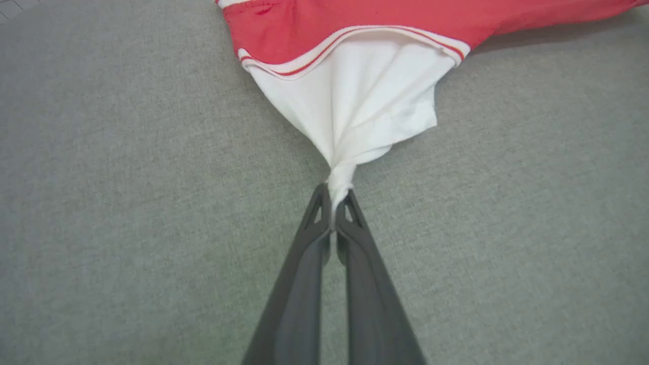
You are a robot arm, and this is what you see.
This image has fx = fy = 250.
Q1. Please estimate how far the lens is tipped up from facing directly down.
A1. Approx. 18 degrees

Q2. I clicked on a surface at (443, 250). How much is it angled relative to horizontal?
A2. Approx. 0 degrees

